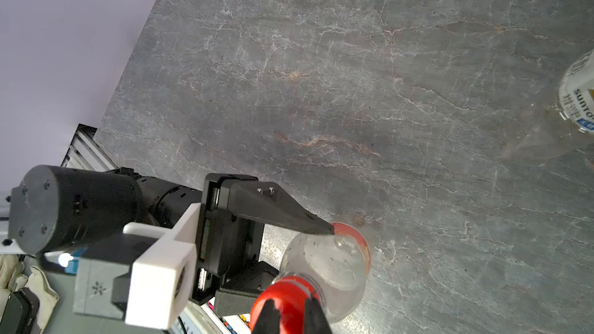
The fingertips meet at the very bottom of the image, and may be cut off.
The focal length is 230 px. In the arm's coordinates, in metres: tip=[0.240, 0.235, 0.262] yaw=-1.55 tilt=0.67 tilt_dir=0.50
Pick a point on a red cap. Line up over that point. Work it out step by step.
Red cap: pixel (289, 325)
Spot straight below the gripper: (290, 313)
Error right in the picture ≈ 0.001 m
Error up in the picture ≈ -0.004 m
Picture right, in the arm's axes = (cos(yaw), sin(yaw)) = (cos(-1.55), sin(-1.55)) = (0.021, -1.000)
Picture up, in the arm's axes = (-sin(yaw), cos(yaw)) = (1.000, 0.021)
Move = error right * picture right + error up * picture up = 0.001 * (0.021, -1.000) + (-0.004) * (1.000, 0.021) = (-0.004, -0.001) m
Goal = tip + move = (0.240, 0.235) + (-0.004, -0.001) = (0.236, 0.234) m
Length of the move = sqrt((-0.004)^2 + (-0.001)^2) = 0.004 m
Lined up to begin with (within 0.02 m)? 0.004 < 0.02, so yes
